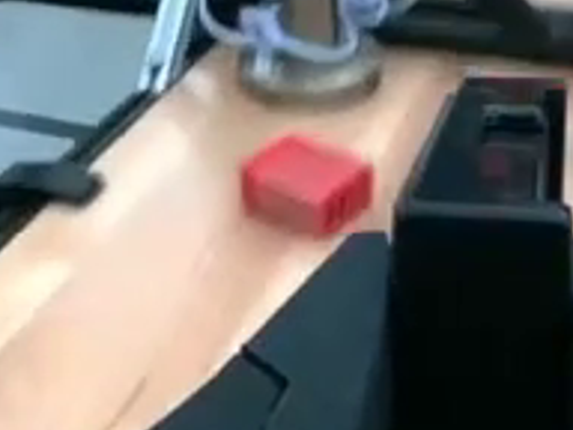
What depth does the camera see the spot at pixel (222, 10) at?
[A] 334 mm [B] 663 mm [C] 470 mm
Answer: [B] 663 mm
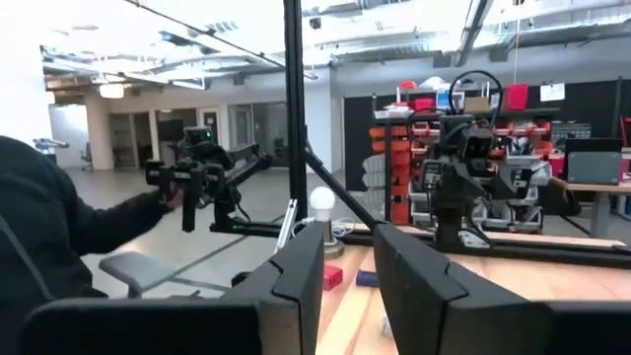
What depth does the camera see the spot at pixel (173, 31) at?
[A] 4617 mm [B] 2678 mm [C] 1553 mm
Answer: [A] 4617 mm
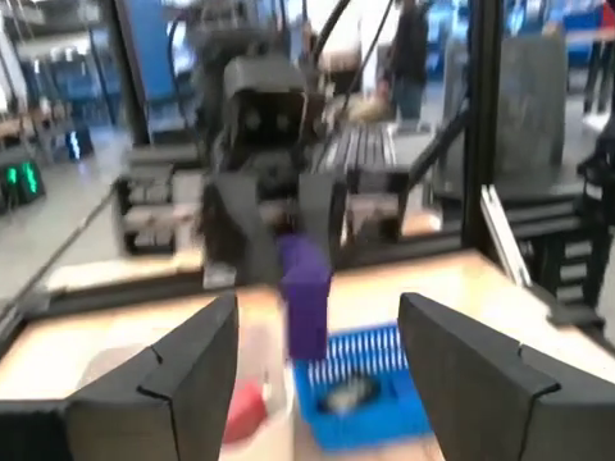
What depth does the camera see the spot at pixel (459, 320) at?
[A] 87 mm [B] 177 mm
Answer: [A] 87 mm
